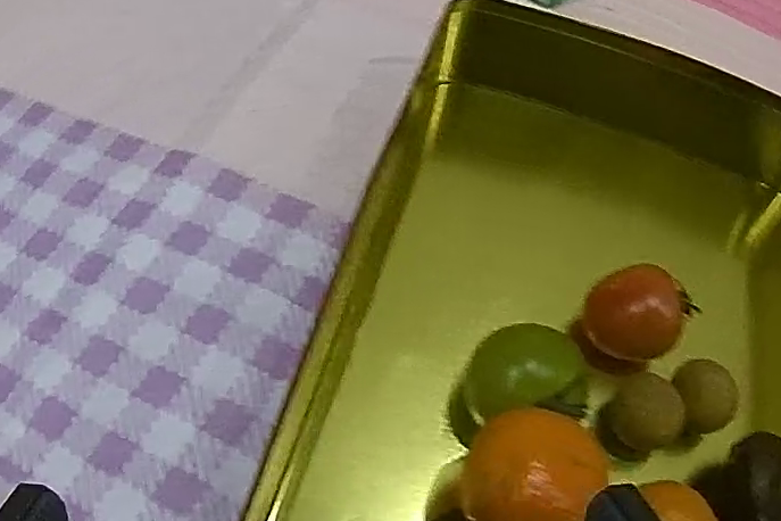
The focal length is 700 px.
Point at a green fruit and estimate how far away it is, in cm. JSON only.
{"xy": [522, 365], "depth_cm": 19.2}
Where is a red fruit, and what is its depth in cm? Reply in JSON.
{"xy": [636, 308], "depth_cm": 21.0}
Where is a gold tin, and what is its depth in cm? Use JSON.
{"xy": [554, 154], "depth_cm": 27.3}
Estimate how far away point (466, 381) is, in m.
0.203
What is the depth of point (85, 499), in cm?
20.1
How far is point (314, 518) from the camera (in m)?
0.200
